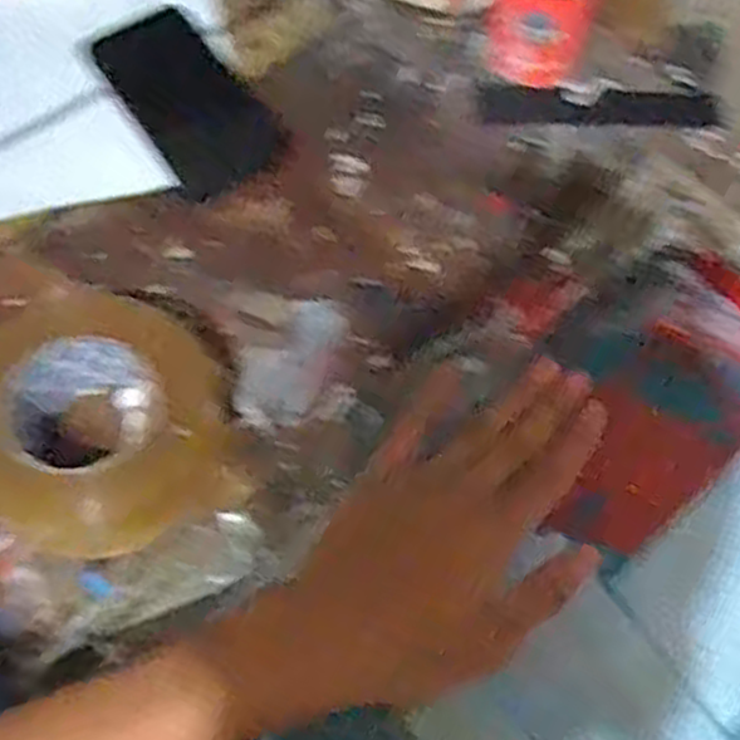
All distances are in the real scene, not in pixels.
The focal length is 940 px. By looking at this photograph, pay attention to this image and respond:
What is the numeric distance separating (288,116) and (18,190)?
0.18m

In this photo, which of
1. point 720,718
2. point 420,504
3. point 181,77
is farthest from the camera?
point 181,77

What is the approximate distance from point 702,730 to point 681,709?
1.4 centimetres

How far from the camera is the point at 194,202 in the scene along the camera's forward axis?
62.1cm

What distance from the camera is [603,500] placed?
1.989 ft

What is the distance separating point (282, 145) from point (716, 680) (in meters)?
0.43

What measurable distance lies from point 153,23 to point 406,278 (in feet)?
0.88

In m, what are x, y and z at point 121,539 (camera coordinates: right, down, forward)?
(-0.131, 0.090, 0.508)

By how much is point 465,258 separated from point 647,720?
29.8 cm

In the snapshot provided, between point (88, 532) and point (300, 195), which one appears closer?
point (88, 532)

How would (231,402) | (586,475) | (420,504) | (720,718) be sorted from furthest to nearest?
1. (586,475)
2. (231,402)
3. (720,718)
4. (420,504)

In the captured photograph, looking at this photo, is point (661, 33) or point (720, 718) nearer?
point (720, 718)

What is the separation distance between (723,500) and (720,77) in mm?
325

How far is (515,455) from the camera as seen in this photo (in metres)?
0.42

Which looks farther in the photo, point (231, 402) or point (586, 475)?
point (586, 475)

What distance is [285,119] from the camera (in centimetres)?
65.6

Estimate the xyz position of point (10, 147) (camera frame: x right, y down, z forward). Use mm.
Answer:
(-230, -143, 637)

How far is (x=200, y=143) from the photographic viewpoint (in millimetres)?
645

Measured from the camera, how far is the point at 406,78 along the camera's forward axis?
0.67 metres

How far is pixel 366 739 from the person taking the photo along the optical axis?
45.0 centimetres

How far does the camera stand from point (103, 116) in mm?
654

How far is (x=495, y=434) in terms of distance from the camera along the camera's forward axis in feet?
1.39

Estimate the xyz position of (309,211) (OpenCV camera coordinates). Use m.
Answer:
(-0.038, -0.101, 0.619)
